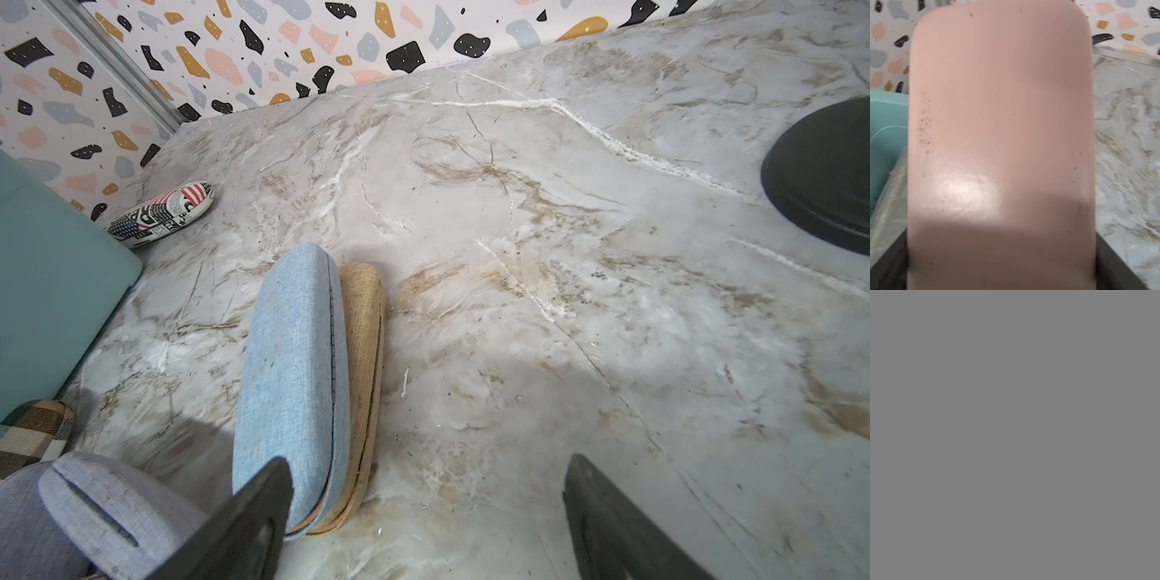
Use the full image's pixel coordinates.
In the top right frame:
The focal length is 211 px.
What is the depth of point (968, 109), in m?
0.073
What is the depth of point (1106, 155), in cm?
36.1
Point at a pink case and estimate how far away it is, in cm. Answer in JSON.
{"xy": [1000, 116], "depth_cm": 7.2}
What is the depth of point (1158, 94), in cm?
40.6
